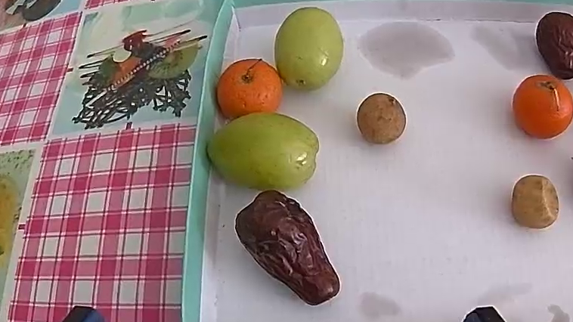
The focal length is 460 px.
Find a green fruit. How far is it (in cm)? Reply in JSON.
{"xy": [264, 150], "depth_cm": 21.3}
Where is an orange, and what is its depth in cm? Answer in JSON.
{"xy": [540, 99], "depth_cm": 21.3}
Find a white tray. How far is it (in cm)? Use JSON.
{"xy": [423, 239], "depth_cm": 21.4}
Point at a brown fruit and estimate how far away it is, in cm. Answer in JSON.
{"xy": [557, 34], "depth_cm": 23.9}
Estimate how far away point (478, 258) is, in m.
0.206
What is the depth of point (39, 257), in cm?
23.3
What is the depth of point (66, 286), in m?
0.223
